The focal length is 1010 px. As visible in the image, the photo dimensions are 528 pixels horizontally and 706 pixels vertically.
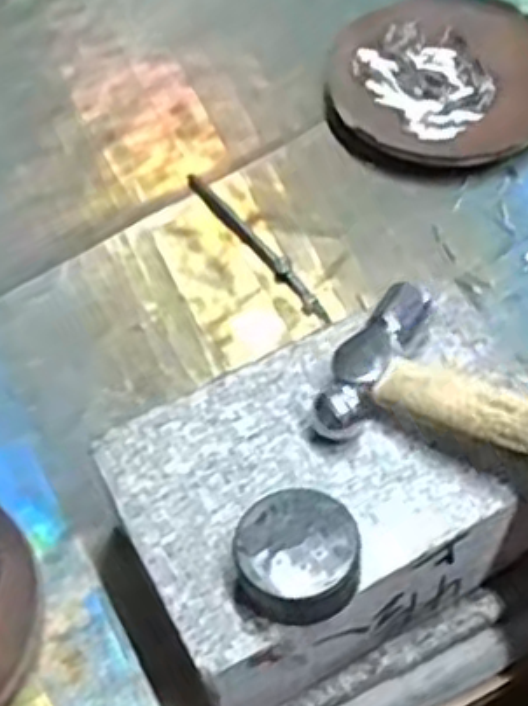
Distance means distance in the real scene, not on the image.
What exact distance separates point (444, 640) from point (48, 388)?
0.657ft

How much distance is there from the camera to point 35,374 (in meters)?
0.445

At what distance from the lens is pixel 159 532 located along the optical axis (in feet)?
1.070

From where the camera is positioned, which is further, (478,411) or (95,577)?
(95,577)

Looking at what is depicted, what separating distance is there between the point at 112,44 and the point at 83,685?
338 millimetres

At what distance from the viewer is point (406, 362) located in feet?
1.100

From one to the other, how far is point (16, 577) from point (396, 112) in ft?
0.947

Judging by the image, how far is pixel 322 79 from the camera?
20.80 inches

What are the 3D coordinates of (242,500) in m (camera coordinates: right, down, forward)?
(-0.007, 0.049, 0.331)

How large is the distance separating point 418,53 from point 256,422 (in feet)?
0.880

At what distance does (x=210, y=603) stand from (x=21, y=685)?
0.094 metres

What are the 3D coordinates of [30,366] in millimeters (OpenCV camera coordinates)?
(-98, 8, 448)

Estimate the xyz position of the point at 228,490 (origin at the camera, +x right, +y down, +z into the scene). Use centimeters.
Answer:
(-1.2, 4.6, 33.4)

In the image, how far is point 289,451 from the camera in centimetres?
33.9

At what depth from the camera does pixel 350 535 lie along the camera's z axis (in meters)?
0.296

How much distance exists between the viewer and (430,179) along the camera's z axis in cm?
49.2

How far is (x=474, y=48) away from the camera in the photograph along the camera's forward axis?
53.3 centimetres

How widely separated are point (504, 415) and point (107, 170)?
0.877 feet

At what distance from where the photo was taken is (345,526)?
0.298 meters
